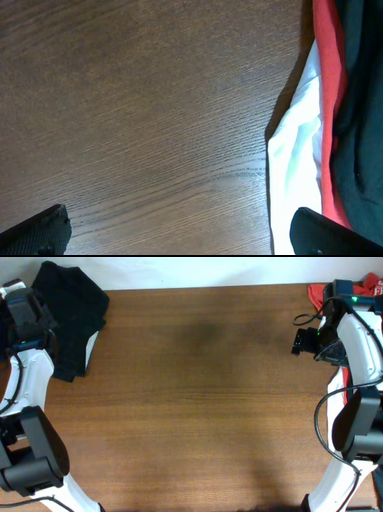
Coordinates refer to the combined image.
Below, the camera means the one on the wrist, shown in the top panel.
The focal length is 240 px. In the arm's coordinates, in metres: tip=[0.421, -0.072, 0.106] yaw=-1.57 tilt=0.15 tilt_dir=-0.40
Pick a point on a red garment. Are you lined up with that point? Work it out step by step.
Red garment: at (325, 88)
Going straight down, the gripper lands at: (173, 131)
Offset right in the picture ~ 0.120 m
Offset up in the picture ~ 0.040 m
Picture right, in the arm's axes = (cos(yaw), sin(yaw)) = (cos(-1.57), sin(-1.57)) = (0.001, -1.000)
Picture up, in the arm's axes = (-sin(yaw), cos(yaw)) = (1.000, 0.001)
Move = offset right * picture right + offset up * picture up = 0.120 * (0.001, -1.000) + 0.040 * (1.000, 0.001) = (0.040, -0.120) m
New position = tip + move = (0.421, -0.072) + (0.040, -0.120) = (0.461, -0.192) m
Length of the move = sqrt(0.040**2 + (-0.120)**2) = 0.126 m
Lined up (within 0.02 m)? 0.126 >= 0.02, so no
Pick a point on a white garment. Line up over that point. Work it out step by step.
White garment: at (296, 168)
Going straight down, the gripper lands at: (173, 131)
Offset right in the picture ~ 0.114 m
Offset up in the picture ~ -0.035 m
Picture right, in the arm's axes = (cos(yaw), sin(yaw)) = (cos(-1.57), sin(-1.57)) = (0.001, -1.000)
Picture up, in the arm's axes = (-sin(yaw), cos(yaw)) = (1.000, 0.001)
Move = offset right * picture right + offset up * picture up = 0.114 * (0.001, -1.000) + (-0.035) * (1.000, 0.001) = (-0.035, -0.114) m
New position = tip + move = (0.421, -0.072) + (-0.035, -0.114) = (0.386, -0.186) m
Length of the move = sqrt((-0.035)**2 + (-0.114)**2) = 0.119 m
Lined up before the move (within 0.02 m)? 0.119 >= 0.02, so no
